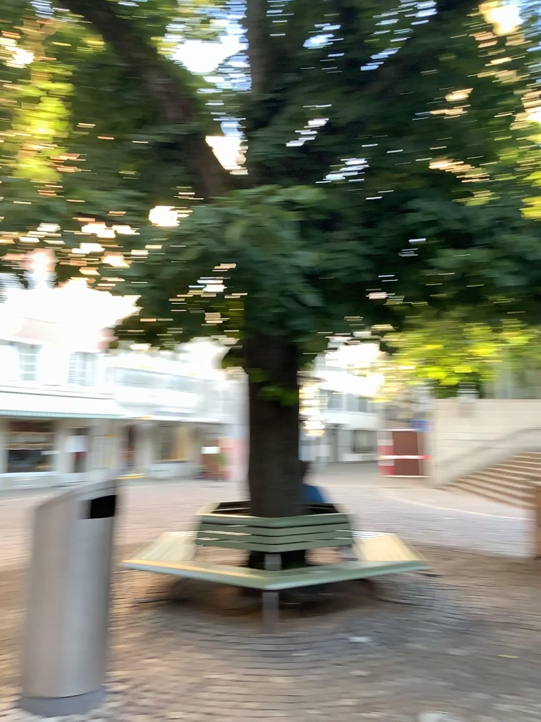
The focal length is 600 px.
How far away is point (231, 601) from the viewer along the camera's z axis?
4.95 meters

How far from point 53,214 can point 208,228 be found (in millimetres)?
1069

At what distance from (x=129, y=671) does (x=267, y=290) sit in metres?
2.86

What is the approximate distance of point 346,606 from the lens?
15.9 feet

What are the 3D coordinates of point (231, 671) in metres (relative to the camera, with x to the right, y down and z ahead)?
(-0.23, 1.91, 3.61)

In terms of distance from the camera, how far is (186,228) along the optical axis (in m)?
4.04

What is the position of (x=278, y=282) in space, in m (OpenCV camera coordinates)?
(0.08, -0.56, 4.72)

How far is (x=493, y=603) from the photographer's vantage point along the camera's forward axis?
196 inches

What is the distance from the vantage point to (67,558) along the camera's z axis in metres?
3.10

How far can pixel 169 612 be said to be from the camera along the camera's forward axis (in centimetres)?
470

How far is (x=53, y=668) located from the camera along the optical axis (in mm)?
3160

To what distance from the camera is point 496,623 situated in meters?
4.51

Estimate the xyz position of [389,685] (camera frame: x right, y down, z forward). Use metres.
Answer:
(0.68, 1.90, 3.44)

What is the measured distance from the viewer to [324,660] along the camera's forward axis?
3.79m
